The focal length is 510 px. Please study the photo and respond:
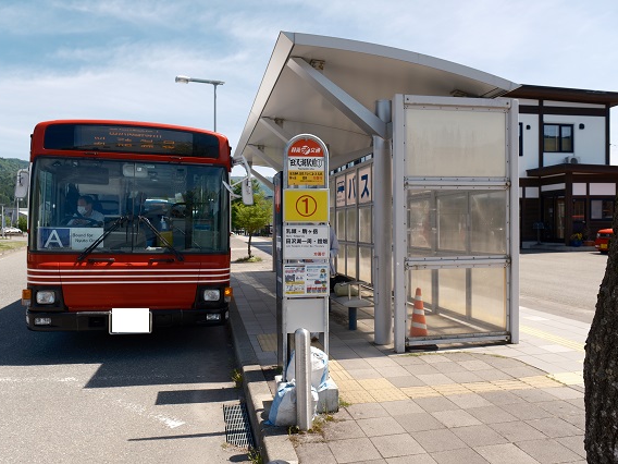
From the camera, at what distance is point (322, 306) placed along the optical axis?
15.4ft

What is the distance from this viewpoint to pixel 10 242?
156 feet

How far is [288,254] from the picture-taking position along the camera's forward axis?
4606 mm

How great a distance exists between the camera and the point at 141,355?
6599 millimetres

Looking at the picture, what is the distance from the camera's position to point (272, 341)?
690 centimetres

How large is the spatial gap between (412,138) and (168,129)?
10.0 feet

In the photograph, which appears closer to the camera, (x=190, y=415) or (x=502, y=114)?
(x=190, y=415)

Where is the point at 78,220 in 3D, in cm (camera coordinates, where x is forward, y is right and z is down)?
(606, -275, -14)

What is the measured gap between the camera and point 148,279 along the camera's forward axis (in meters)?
6.08

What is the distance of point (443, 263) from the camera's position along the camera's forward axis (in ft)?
20.9

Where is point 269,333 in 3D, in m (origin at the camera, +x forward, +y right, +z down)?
(7.43, -0.58, 1.47)

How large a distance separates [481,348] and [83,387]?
4.71 meters

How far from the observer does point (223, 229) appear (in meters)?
6.53

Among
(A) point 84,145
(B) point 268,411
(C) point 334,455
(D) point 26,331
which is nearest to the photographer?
(C) point 334,455

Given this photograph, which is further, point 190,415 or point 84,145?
point 84,145

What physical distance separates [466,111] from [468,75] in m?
0.45

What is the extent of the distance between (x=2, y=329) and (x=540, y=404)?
7718 mm

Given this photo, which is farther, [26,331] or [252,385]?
[26,331]

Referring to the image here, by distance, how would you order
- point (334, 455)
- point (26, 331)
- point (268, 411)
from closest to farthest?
point (334, 455) < point (268, 411) < point (26, 331)

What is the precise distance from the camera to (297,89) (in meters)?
7.73

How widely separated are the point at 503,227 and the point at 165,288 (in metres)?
4.32

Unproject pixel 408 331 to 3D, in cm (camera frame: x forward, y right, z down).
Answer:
(642, 124, 124)

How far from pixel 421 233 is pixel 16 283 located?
1217cm
